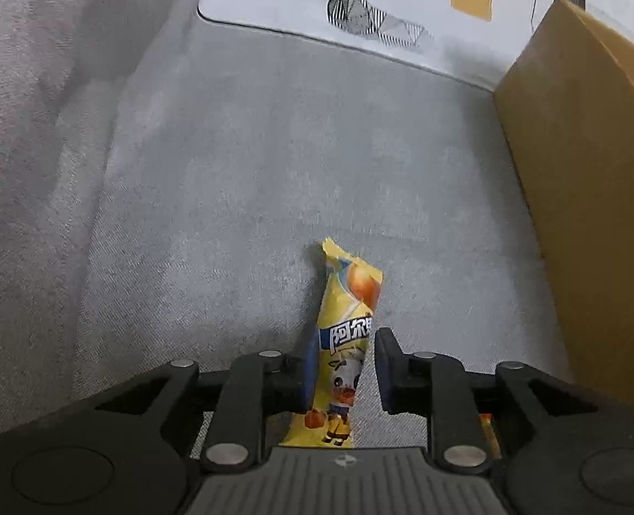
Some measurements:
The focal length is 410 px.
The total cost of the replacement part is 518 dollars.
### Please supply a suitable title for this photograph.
Gripper Reaching a Yellow Packet

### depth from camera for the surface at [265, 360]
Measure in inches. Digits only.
4.0

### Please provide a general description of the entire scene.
A black two-fingered gripper is positioned over a grey fabric surface, with a slender yellow packet located at its fingers. A brown cardboard box stands on the right, and part of a white item with dark markings is visible at the top.

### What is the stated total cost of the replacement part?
518 dollars

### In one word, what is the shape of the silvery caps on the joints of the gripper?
Round

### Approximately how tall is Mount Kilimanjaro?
Mount Kilimanjaro rises approximately 5,895 metres above sea level.

